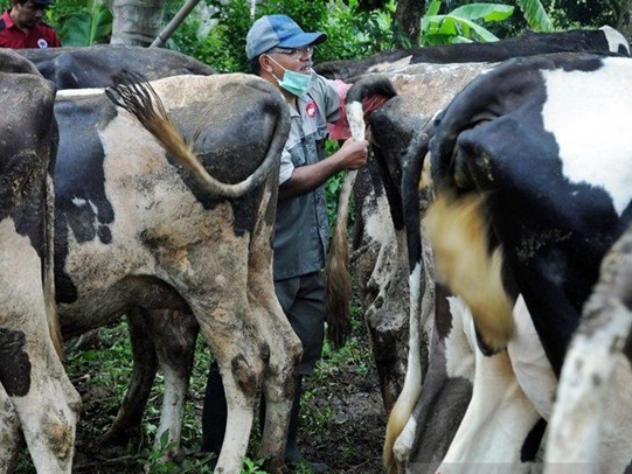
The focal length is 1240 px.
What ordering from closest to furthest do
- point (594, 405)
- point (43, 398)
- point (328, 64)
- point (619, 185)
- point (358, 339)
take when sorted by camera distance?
point (594, 405) < point (619, 185) < point (43, 398) < point (328, 64) < point (358, 339)

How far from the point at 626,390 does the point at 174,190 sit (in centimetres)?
287

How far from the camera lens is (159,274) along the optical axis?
234 inches

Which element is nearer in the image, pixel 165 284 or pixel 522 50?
pixel 165 284

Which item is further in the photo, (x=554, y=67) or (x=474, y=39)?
(x=474, y=39)

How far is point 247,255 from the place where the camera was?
611cm

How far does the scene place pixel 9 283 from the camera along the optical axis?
16.6 ft

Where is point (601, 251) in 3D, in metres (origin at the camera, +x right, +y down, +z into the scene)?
(0.79, 0.04, 3.43)

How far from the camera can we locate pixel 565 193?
346 cm

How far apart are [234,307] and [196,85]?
1122mm

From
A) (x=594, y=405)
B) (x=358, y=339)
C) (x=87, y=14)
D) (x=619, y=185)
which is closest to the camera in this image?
(x=594, y=405)

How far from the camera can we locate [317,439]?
7238 millimetres

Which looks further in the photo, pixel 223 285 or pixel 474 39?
pixel 474 39

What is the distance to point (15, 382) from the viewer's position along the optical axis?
5116mm

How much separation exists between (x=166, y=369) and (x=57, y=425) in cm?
147

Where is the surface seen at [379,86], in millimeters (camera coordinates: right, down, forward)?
(317, -754, 6249)

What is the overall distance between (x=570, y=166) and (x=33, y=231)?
8.24ft

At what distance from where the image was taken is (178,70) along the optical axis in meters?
7.88

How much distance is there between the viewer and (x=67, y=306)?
226 inches

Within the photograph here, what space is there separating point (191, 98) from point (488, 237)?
9.23 feet

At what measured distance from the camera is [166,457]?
6424mm

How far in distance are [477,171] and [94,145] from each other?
8.56 ft

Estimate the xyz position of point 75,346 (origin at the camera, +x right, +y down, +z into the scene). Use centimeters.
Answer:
(-160, 73, 829)
